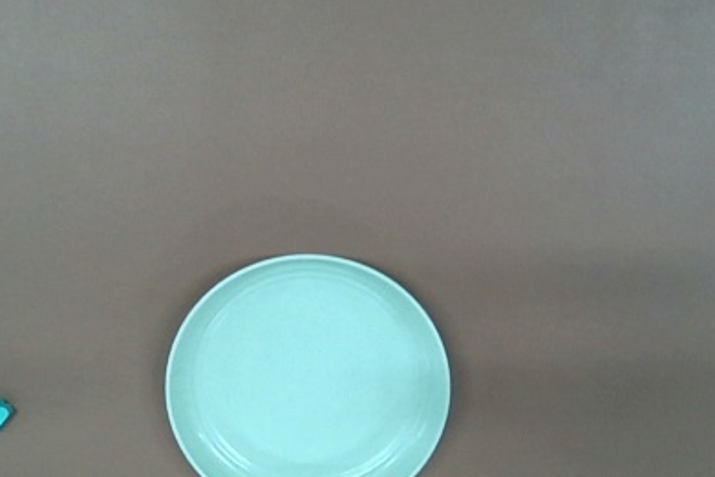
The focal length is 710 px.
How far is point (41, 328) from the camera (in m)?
0.51
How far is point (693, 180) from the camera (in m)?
0.49
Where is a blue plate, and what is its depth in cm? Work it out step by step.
Pixel: (308, 368)
Edges: (167, 387), (448, 387)
Span in pixels = 448 - 167 = 281 px
True span ~ 19.7 cm
Distance from the camera = focal length * true span / span in pixels = 710 * 19.7 / 281 = 49.8 cm
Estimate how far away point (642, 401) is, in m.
0.52
